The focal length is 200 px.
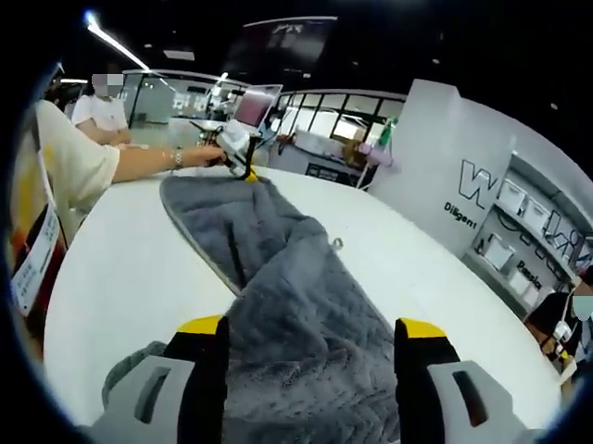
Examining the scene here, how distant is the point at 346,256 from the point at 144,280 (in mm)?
337

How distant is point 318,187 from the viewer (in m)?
0.805

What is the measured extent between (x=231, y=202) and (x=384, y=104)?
420.4cm

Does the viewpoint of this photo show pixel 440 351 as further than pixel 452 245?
No

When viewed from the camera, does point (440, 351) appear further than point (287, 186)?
No

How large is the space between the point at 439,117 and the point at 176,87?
6.747 m

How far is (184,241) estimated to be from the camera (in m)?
0.240

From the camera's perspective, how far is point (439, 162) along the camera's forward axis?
2040 mm

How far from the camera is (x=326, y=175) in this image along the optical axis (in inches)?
98.78

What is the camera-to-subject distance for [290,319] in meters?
0.163

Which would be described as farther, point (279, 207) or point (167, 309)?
point (279, 207)

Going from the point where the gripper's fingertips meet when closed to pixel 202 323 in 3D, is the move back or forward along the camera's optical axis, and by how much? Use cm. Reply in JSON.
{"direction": "back", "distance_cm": 4.2}

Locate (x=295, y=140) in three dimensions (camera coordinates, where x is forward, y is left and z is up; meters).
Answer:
(2.457, 0.173, 1.243)

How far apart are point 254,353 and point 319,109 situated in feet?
19.163

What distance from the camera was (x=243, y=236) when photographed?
27.8 centimetres

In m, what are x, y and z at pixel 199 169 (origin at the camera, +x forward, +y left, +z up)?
(0.510, 0.329, 0.188)

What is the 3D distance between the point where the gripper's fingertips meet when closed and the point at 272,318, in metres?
0.057

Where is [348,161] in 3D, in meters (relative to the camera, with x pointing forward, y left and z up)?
(2.743, -0.608, 1.044)

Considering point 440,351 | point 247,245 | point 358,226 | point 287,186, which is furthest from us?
point 287,186

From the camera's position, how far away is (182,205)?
0.301 metres

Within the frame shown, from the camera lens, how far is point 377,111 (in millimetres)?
3364

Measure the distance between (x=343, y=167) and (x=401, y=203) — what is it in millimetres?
958

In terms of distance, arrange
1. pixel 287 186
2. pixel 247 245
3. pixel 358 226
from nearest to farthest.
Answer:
pixel 247 245 → pixel 358 226 → pixel 287 186

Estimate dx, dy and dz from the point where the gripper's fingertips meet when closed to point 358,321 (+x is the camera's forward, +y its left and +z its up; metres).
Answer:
(0.093, -0.051, -0.057)

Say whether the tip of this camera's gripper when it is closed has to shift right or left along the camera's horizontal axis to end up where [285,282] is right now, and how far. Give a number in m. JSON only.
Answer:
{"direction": "left", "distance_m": 0.034}

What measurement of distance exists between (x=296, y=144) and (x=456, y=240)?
8.005 ft

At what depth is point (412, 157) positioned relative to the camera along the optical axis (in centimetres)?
229.0
